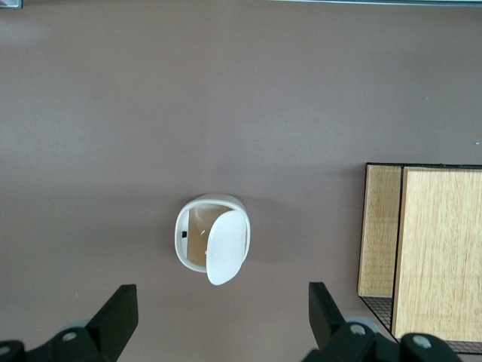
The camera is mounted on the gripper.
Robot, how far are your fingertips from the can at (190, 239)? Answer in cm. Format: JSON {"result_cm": 37.2}
